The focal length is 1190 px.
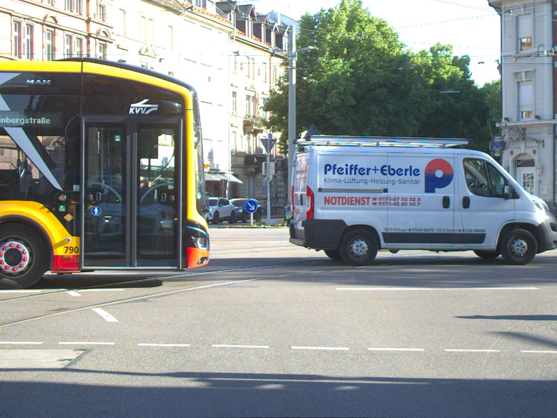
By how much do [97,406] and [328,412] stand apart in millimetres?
1571

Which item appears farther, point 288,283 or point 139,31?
point 139,31

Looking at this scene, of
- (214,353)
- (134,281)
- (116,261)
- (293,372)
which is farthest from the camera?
(134,281)

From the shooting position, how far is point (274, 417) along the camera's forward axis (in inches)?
307

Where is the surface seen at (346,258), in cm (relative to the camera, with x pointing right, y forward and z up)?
(122, 2145, -88)

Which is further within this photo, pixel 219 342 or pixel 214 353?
pixel 219 342

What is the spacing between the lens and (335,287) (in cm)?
1722

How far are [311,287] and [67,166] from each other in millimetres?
3855

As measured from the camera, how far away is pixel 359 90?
6639cm

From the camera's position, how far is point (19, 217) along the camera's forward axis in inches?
652

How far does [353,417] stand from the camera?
7.79m

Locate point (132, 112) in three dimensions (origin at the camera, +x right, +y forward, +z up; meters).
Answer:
(-2.05, 16.73, 1.34)

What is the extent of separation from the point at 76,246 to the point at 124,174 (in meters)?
2.10

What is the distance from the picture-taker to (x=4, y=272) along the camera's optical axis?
16625 millimetres

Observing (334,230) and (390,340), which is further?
(334,230)

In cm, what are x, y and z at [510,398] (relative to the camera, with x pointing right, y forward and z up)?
(168, 865, -137)

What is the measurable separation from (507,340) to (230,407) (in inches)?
177

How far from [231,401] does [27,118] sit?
9181 millimetres

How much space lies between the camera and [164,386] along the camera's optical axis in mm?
8842

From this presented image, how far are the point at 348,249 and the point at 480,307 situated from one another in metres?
6.84

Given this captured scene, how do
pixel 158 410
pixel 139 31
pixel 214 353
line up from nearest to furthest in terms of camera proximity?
pixel 158 410
pixel 214 353
pixel 139 31

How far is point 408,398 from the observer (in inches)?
338

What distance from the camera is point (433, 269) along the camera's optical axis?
68.6ft
